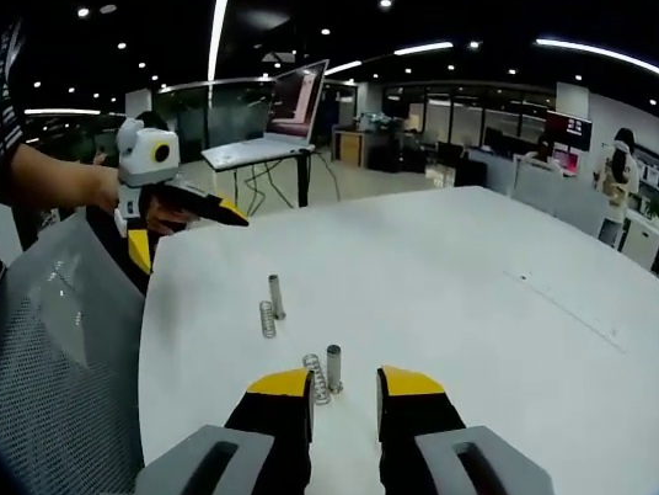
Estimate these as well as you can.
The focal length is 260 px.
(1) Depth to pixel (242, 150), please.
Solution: 26.7 in.
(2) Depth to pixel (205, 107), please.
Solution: 186.9 in.
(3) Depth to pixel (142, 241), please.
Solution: 8.1 in.
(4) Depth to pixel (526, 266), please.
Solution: 16.4 in.
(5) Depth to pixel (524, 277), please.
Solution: 14.8 in.
